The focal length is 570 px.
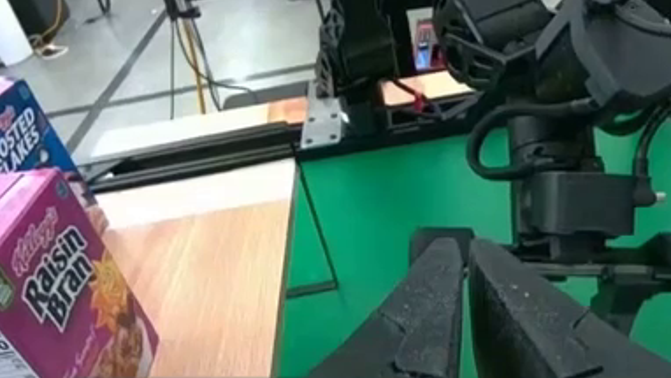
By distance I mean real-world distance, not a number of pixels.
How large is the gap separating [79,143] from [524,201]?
9.180ft

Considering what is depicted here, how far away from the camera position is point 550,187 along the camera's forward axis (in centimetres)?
31.6

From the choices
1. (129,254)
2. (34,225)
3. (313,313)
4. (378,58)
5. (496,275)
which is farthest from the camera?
(378,58)

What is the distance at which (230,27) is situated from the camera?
12.131 ft

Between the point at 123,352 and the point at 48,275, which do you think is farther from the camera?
the point at 123,352

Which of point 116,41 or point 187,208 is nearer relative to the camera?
point 187,208

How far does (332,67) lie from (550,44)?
0.373 metres

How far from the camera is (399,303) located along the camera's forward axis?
3.04 inches

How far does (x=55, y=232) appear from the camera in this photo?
263 millimetres

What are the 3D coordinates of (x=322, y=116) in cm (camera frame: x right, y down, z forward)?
(-1.5, -9.6, 76.2)

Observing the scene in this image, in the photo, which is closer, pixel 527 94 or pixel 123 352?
pixel 123 352

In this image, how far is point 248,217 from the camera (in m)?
0.411

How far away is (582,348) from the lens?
0.062 metres

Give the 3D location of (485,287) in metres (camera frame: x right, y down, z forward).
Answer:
(0.023, 0.015, 0.085)

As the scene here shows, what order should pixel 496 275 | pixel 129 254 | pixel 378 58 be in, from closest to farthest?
pixel 496 275 < pixel 129 254 < pixel 378 58

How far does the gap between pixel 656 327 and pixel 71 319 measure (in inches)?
15.84

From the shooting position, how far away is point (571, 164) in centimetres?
33.3

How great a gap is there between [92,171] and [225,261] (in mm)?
452

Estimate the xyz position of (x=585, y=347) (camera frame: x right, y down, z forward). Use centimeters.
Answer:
(2.9, 1.8, 6.2)

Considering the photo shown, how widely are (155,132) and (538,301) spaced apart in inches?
33.12

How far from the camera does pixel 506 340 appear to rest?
74 millimetres

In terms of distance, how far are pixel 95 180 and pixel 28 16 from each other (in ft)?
12.554

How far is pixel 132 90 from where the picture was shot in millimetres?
3175
